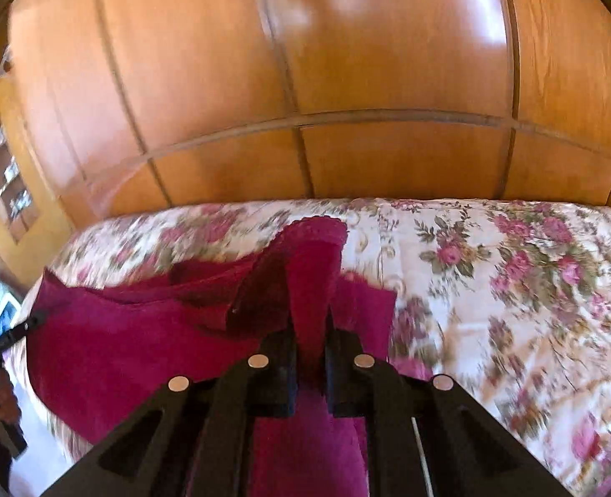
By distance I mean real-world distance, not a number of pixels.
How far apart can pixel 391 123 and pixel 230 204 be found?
1.088 ft

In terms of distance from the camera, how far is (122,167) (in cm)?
56.0

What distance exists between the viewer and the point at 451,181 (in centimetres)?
42.1

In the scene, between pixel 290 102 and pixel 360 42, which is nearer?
pixel 360 42

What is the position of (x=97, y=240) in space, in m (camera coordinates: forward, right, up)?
(0.508, -0.544, 0.022)

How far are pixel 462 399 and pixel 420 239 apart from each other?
0.894ft

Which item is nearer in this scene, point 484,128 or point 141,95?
point 484,128

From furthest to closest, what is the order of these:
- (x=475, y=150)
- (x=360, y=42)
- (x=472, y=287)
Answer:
(x=475, y=150) → (x=360, y=42) → (x=472, y=287)

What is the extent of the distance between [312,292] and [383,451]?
5.8 centimetres

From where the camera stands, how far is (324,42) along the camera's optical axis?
0.309m

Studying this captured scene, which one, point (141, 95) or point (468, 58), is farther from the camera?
point (141, 95)

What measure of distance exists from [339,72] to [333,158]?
16.3cm

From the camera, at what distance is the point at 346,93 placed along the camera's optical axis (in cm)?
36.5

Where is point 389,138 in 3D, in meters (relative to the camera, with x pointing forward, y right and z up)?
(0.403, 0.146, 0.192)

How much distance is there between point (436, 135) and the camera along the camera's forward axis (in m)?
0.376

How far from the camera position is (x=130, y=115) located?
1.486ft

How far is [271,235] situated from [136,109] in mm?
471

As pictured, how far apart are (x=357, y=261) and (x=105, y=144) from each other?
731mm

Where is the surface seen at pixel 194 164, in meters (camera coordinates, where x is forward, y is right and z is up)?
(0.522, -0.250, 0.190)

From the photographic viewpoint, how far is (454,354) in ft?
0.630

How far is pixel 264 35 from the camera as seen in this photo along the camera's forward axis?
0.314m

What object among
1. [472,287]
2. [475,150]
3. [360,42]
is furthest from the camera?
[475,150]

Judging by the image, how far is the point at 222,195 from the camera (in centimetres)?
56.4
